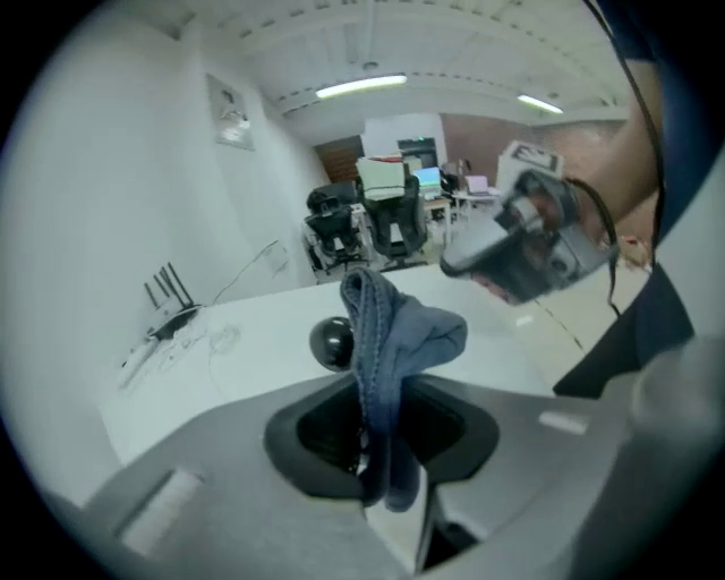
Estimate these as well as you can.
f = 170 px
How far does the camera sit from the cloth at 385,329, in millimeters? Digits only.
95
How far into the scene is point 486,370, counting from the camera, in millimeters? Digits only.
190
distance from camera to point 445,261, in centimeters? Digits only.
15.0
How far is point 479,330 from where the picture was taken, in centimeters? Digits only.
25.0
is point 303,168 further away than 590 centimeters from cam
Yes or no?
No.
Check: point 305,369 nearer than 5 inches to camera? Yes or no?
No.
